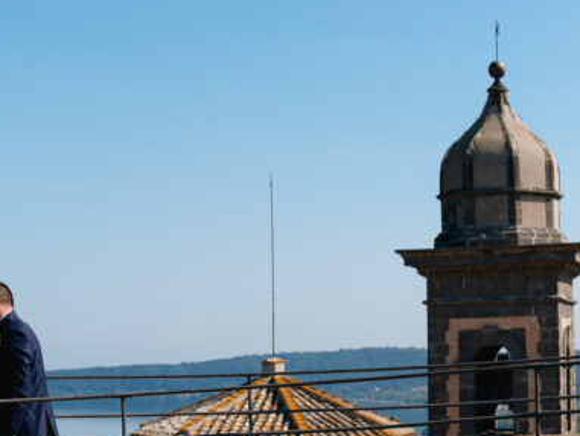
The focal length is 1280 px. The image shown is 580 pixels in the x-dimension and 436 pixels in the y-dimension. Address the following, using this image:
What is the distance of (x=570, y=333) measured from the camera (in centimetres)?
1980

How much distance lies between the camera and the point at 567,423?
18.2m

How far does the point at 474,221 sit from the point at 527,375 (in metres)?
2.35

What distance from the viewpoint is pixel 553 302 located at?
18.7m

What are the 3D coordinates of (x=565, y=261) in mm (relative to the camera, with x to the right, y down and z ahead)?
(3901, 624, 18786)

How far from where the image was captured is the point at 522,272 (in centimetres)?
1883

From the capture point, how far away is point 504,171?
19.1 m

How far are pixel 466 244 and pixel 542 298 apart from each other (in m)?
1.30

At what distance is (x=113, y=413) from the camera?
8.02 meters

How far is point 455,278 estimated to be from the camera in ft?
62.0

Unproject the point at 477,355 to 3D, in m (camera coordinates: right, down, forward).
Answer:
(2.68, 1.99, 18.87)

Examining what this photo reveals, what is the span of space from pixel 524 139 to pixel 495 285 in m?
2.30

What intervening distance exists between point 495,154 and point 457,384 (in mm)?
3413

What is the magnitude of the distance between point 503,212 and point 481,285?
1131 mm

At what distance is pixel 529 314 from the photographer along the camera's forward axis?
61.4 feet

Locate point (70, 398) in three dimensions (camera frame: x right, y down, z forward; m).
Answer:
(-1.20, 0.99, 6.96)

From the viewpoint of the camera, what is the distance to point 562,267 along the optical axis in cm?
1883

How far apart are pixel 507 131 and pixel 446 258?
7.20 feet
